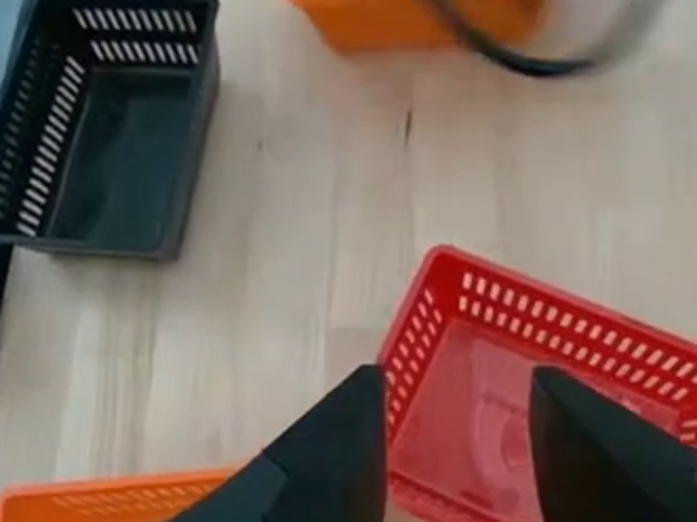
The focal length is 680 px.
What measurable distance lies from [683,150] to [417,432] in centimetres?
21.4

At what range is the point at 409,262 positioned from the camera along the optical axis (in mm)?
371

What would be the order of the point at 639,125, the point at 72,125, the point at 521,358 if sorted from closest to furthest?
the point at 521,358 < the point at 639,125 < the point at 72,125

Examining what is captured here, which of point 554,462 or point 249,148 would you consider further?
point 249,148

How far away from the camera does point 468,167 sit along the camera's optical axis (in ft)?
1.27

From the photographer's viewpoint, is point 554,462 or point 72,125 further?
point 72,125

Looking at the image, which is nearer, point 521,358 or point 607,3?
point 521,358

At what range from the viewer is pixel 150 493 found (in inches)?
11.80

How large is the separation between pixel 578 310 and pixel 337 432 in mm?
225

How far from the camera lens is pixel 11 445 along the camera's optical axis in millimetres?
364

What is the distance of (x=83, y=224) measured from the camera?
407 mm

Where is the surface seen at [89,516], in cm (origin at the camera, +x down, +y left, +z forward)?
(12.0, 12.1, 32.2)

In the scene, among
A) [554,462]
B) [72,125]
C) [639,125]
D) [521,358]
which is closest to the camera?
[554,462]

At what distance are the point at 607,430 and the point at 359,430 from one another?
0.097ft

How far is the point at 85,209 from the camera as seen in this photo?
0.41 metres

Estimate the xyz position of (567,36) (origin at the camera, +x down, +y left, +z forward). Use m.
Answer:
(-0.135, -0.132, 0.406)

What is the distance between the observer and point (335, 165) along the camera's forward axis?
398mm

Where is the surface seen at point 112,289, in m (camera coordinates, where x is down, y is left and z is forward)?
(0.016, 0.131, 0.390)

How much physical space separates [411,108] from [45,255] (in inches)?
9.02

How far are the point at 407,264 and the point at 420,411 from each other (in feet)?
0.26

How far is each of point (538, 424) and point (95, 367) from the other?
324mm

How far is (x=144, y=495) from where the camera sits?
302mm

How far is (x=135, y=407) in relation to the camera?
36.3 cm
